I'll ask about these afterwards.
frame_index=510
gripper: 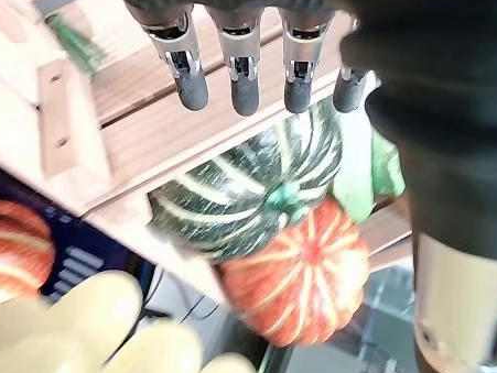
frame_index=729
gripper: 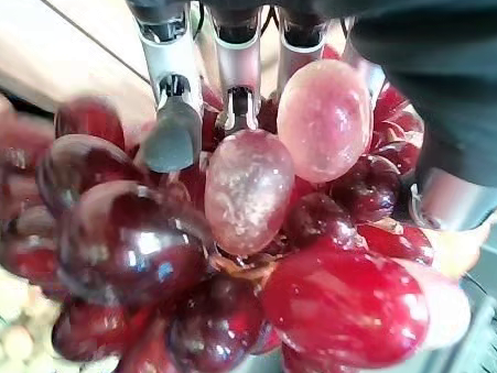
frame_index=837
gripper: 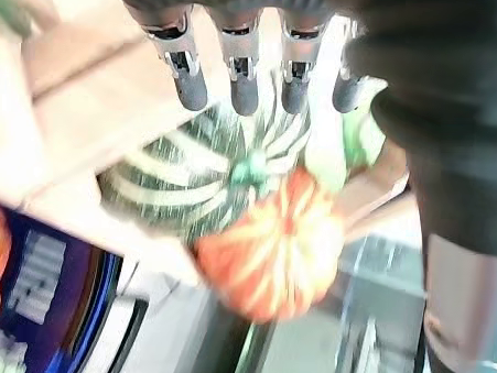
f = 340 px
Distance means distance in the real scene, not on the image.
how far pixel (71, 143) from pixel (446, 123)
~220 mm
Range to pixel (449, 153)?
~50 mm
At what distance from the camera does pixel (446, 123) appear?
~50 mm
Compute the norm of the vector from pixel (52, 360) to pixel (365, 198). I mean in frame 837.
~491 mm
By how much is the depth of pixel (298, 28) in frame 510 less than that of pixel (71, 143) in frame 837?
98 mm
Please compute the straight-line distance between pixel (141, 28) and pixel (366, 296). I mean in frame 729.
~95 mm
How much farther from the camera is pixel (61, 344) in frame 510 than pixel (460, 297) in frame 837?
23 mm
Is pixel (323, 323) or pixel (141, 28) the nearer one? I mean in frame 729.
pixel (323, 323)
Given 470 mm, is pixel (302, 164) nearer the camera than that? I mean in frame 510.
yes
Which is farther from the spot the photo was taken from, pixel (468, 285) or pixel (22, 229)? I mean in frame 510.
pixel (22, 229)
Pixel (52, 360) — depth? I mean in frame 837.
~403 mm
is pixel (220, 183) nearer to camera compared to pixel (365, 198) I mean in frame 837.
yes
